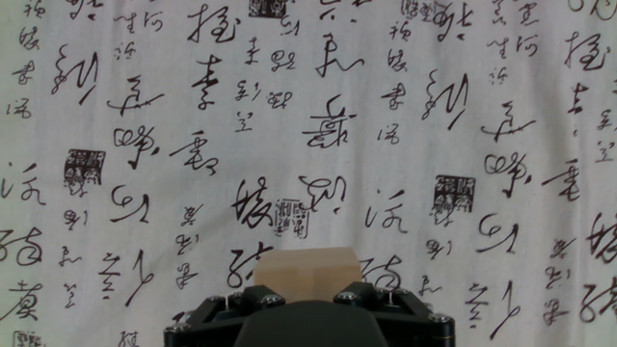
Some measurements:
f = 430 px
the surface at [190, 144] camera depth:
35.5 centimeters
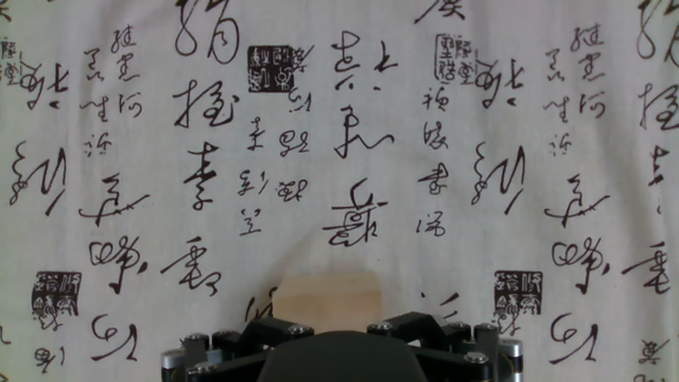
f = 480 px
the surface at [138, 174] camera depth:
31.5 centimeters
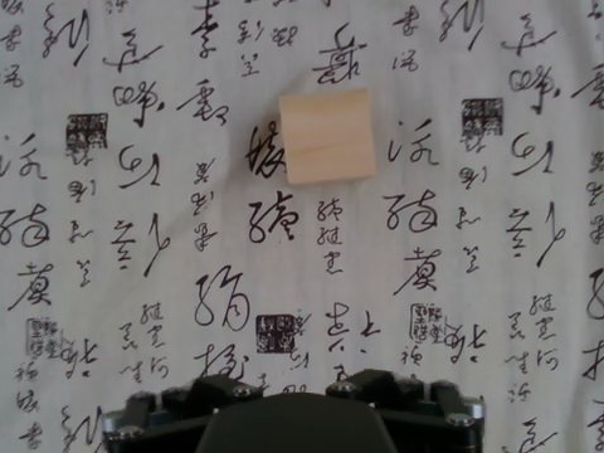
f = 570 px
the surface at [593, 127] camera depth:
43.7 centimeters
